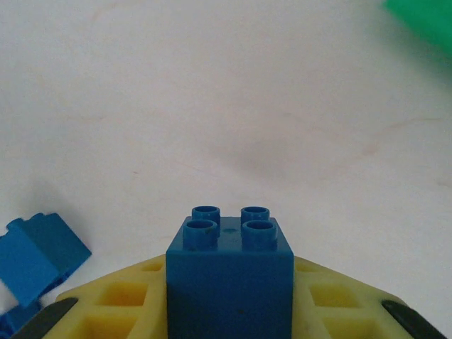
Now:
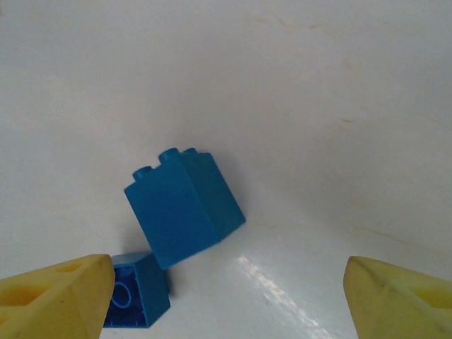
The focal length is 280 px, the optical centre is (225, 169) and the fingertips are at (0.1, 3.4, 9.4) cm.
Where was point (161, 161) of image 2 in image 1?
[9, 229]
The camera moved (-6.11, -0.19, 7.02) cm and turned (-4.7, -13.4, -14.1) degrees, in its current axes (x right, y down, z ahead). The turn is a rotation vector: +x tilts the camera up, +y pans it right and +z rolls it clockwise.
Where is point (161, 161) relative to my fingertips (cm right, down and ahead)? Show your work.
Match in image 1: (9, 229)
Lens distortion: small
Corrected for the turn = (9, 229) rotated by (4.7, 13.4, 14.1) degrees = (95, 160)
Disparity in x = 95 - 161 = -66 px
Pixels from centre = 95 - 225 = -130 px
Depth = (focal length × move right - pixels from centre × move ahead) / disparity = (280 × (-6.11) - (-130) × 7.02) / (-66) = (-1710.8 - (-912.6)) / (-66) = -798.2 / (-66) = 12.1 cm
Right of the camera = (x - centre x) × depth / focal length = (161 - 225) × 12.1 / 280 = -2.8 cm
Down from the camera = (y - centre y) × depth / focal length = (161 - 169) × 12.1 / 280 = -0.3 cm
Offset = (right, down, depth) - fingertips = (-2.8, -0.3, 12.1) - (0.1, 3.4, 9.4) = (-2.9, -3.7, 2.7) cm
If I closed now, would that point be between the fingertips? no
